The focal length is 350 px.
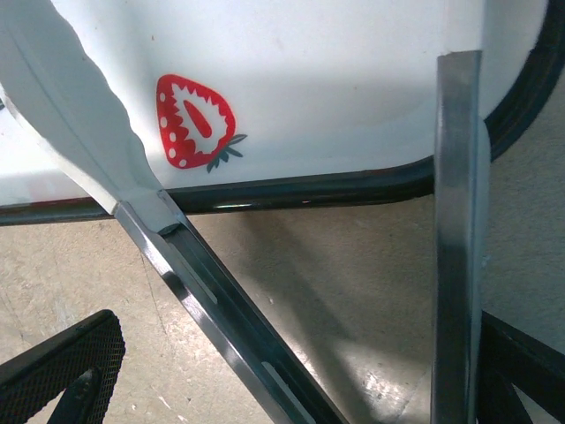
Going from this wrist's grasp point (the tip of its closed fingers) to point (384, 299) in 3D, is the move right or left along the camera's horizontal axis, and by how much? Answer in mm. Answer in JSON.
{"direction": "right", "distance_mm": 30}

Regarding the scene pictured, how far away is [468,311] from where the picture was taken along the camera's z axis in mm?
74

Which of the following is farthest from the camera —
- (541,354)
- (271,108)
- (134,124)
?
(134,124)

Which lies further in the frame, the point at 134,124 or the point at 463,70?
the point at 134,124

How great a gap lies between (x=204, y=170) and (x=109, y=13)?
0.08 m

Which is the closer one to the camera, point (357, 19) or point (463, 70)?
point (463, 70)

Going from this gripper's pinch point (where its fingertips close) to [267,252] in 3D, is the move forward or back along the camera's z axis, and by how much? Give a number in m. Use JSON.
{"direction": "forward", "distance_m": 0.023}

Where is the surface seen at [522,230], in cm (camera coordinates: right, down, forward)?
(6.5, 0.5, 9.2)

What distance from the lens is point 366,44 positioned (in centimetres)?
10.1

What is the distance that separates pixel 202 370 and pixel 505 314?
10.3 centimetres

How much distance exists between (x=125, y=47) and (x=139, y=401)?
0.466ft

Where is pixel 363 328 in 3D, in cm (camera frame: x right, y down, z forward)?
(2.5, 3.7, 10.8)

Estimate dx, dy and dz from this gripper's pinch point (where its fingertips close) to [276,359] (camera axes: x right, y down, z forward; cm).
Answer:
(-0.3, 0.6, -0.7)

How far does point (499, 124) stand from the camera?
8.0cm

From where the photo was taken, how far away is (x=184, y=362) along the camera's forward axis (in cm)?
13.3

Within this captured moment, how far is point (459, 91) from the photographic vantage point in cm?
7.0

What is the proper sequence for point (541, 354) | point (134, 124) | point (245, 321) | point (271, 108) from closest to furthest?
1. point (541, 354)
2. point (245, 321)
3. point (271, 108)
4. point (134, 124)

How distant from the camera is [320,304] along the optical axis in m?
0.11

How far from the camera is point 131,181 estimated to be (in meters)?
0.10

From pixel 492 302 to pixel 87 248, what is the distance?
152mm

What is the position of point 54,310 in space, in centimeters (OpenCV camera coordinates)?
(-10.5, 4.6, 15.7)

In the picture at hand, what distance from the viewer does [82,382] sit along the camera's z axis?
8.3cm

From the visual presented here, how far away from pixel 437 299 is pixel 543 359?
0.02m

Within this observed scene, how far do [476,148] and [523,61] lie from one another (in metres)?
0.03

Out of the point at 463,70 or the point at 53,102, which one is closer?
the point at 463,70

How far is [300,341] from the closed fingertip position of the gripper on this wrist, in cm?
2.4

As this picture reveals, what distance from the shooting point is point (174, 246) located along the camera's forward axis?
9.3 cm
